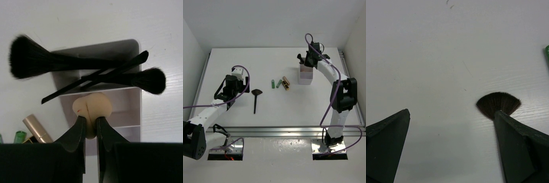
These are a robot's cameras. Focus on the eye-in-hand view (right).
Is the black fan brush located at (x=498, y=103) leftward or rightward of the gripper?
right
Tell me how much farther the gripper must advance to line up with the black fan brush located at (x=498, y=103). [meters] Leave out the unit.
0.082
